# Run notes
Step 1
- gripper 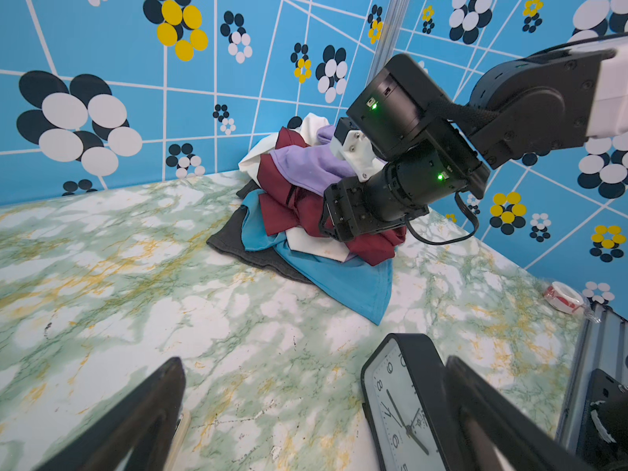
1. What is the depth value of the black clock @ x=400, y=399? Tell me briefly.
The depth is 0.275 m.
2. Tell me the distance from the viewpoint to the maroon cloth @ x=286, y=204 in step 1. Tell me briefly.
Maybe 0.469 m.
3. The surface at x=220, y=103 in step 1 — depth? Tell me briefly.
Its depth is about 0.571 m.
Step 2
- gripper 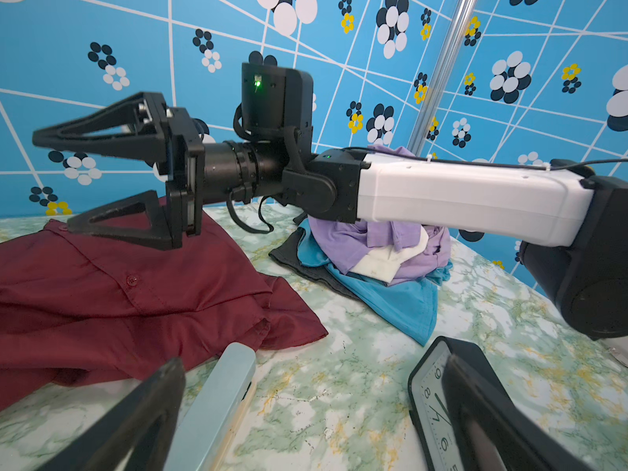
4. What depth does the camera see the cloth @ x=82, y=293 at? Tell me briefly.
I'd estimate 0.276 m.
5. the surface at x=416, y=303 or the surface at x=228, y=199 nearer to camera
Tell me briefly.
Looks like the surface at x=228, y=199.
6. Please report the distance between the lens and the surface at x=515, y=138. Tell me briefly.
Somewhere near 0.687 m.
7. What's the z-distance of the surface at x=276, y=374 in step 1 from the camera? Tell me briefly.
Somewhere near 0.325 m.
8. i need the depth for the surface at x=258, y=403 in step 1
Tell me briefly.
About 0.300 m from the camera.
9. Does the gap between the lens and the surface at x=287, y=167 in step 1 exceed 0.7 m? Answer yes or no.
no
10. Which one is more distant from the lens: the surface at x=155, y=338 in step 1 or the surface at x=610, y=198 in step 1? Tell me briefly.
The surface at x=610, y=198 in step 1 is more distant.
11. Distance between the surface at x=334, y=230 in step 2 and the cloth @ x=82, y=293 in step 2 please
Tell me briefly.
About 0.402 m, straight-line.
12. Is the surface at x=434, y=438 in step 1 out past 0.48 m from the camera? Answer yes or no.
no
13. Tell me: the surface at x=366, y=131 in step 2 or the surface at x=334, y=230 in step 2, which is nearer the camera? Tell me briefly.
Looks like the surface at x=334, y=230 in step 2.
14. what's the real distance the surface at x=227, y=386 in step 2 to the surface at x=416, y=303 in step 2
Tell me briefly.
That's roughly 0.357 m.
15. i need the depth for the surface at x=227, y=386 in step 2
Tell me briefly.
About 0.249 m.
